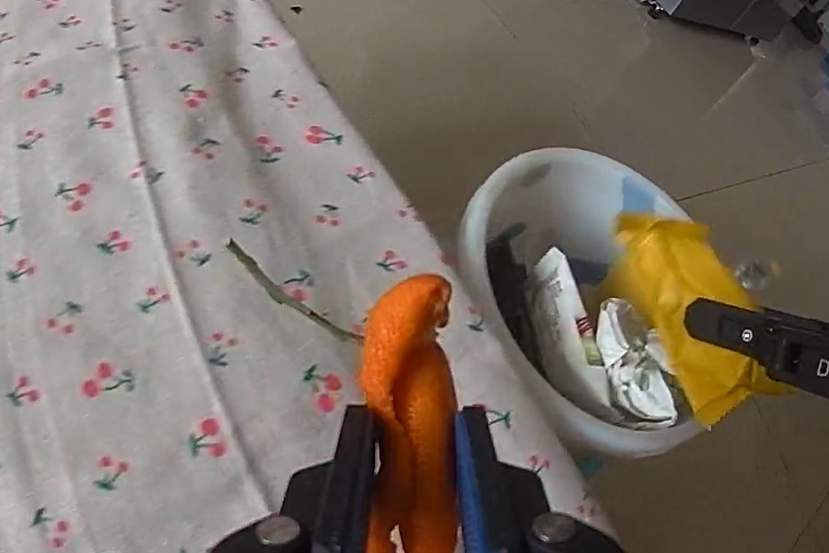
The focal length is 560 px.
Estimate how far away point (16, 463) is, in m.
0.142
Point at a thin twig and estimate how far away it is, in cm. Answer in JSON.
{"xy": [248, 262], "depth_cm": 20.8}
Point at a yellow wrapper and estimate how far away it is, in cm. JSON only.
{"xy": [668, 266], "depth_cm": 26.3}
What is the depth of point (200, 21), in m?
0.267
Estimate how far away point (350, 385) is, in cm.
20.0
